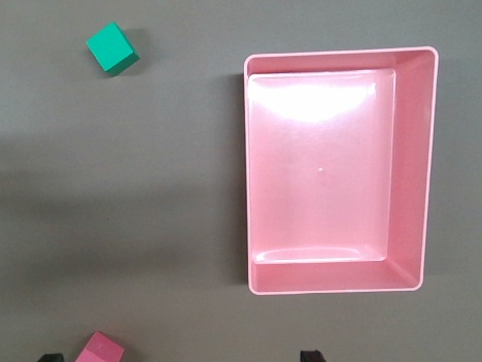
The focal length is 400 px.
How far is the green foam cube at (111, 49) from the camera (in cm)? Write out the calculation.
Actual size ≈ 5.2 cm
Edges: (97, 60), (127, 39)
Size in pixels = √((127 − 97)² + (60 − 39)²) = 37 px
Depth = focal length × actual size ÷ size in pixels = 400 × 5.2 ÷ 37 = 56.2 cm
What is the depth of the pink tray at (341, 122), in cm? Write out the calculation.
Actual size ≈ 25.3 cm
Edges: (247, 173), (428, 169)
Size in pixels = √((428 − 247)² + (173 − 169)²) = 181 px
Depth = focal length × actual size ÷ size in pixels = 400 × 25.3 ÷ 181 = 55.9 cm
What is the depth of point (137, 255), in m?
0.664
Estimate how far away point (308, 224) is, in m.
0.641
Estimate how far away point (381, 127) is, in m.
0.604
